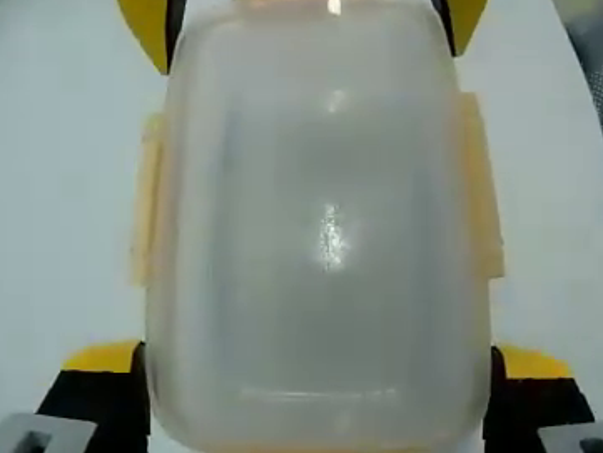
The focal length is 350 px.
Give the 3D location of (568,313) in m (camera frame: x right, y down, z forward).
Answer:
(0.146, 0.054, 0.151)

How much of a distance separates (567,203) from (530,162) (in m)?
0.034

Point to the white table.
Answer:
[10, 156]

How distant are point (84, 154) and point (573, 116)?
1.086 feet

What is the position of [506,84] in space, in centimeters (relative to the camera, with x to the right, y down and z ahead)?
(12.7, -8.5, 17.9)

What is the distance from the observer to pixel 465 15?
0.099 meters

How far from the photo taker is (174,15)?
0.346 ft

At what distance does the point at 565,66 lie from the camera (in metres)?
0.174

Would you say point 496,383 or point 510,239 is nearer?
point 496,383

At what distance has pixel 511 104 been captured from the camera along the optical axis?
0.176 metres

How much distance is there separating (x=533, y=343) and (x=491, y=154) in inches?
4.26

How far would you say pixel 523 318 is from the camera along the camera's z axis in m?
0.156

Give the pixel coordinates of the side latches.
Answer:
(480, 189)

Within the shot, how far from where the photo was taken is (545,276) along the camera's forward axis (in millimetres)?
157

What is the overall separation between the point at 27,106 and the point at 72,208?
13.3cm

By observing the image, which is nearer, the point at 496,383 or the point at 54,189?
the point at 496,383

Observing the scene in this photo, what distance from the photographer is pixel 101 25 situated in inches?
9.27

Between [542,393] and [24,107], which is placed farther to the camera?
[24,107]

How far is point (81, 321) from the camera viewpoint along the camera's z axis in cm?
18.9

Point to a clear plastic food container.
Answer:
(319, 223)
